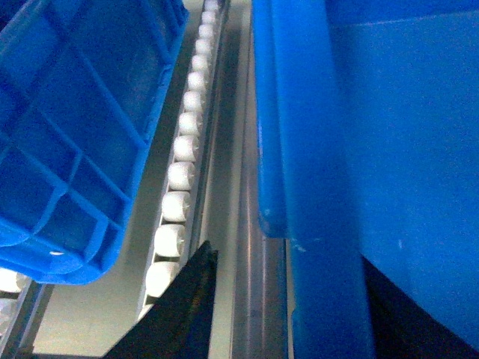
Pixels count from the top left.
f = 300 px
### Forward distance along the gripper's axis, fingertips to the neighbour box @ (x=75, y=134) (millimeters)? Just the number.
126

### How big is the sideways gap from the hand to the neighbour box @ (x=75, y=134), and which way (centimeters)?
left by 12.7

